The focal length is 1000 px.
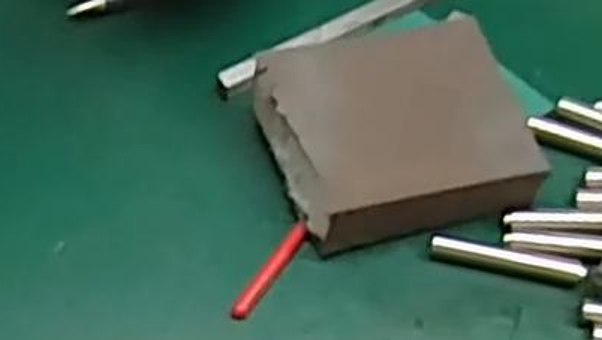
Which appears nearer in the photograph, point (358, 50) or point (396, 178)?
point (396, 178)

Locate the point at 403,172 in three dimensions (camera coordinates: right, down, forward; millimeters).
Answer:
(32, 1, 322)

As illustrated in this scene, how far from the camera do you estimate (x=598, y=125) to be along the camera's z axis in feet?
1.199

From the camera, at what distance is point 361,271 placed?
0.329 metres

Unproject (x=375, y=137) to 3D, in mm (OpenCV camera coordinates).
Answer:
(24, -11, 331)

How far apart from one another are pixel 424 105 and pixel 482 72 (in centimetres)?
2.6

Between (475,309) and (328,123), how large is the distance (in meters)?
0.076

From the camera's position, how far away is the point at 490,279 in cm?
33.1

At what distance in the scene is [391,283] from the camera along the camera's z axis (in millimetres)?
327

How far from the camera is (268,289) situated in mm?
325

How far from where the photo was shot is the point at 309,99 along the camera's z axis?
33.8 cm

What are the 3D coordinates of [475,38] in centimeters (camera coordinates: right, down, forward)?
(6.1, -4.6, 36.0)

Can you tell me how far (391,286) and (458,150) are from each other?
4.9 centimetres

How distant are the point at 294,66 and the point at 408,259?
77 mm

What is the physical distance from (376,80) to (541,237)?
7.5cm

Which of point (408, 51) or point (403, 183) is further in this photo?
point (408, 51)

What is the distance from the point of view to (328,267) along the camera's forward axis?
0.330m

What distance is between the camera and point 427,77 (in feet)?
1.145

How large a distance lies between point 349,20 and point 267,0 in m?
0.044

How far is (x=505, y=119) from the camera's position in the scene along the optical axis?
1.114 feet
